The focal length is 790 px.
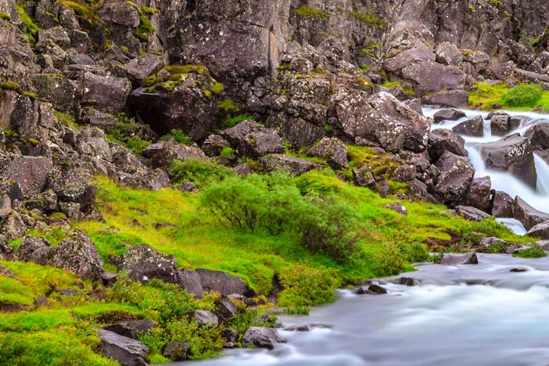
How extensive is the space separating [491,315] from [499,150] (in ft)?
81.9

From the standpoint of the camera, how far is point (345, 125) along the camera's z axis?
45.5m

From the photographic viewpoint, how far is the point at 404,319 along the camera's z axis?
2361 centimetres

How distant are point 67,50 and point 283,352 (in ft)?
88.4

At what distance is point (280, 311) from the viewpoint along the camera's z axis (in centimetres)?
2446

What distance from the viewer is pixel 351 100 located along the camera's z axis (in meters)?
46.2

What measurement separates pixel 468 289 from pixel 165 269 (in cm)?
1058

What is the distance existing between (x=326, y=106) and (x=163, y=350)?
2820 cm

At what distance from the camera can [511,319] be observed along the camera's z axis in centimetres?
2306

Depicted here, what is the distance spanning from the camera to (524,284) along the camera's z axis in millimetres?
26896

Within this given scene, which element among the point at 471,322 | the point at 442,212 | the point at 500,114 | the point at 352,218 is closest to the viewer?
the point at 471,322

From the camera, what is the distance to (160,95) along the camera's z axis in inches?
1671

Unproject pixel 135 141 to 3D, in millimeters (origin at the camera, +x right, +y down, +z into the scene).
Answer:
(-6619, -1991, 39807)

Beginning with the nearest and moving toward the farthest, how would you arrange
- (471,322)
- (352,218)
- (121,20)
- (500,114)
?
(471,322) → (352,218) → (121,20) → (500,114)

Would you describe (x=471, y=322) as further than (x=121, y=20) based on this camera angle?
No

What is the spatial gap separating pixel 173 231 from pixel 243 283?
5943 mm

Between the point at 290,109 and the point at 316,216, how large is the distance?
1779cm

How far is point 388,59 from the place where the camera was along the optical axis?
75588mm

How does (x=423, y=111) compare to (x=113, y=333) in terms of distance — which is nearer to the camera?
(x=113, y=333)

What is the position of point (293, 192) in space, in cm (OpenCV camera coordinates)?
(75, 35, 2961)

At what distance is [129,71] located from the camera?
43903 millimetres

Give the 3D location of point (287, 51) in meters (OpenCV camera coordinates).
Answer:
(0.97, -9.01, 54.71)
